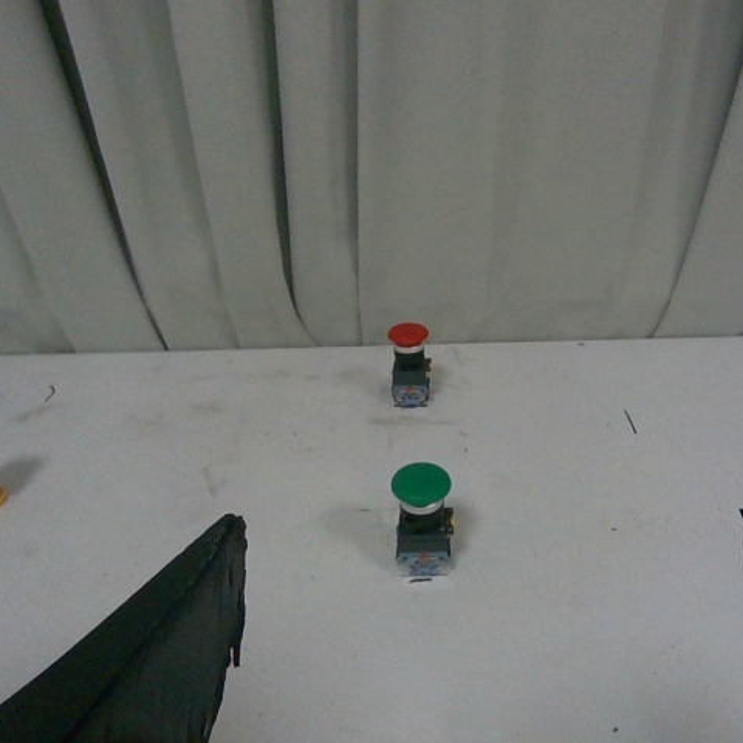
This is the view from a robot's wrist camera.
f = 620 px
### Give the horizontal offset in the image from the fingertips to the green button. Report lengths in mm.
11 to the left

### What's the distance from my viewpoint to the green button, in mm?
383

